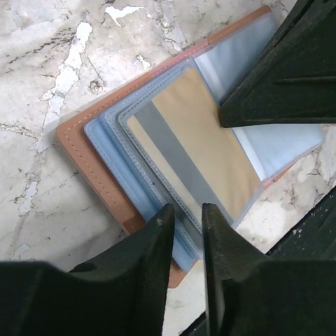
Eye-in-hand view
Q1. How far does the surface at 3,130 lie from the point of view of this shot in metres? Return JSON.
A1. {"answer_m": 0.132}

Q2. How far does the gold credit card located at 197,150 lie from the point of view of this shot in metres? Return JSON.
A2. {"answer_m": 0.167}

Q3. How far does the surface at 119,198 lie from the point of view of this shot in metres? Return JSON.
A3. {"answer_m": 0.149}

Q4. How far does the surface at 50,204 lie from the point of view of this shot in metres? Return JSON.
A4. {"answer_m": 0.142}

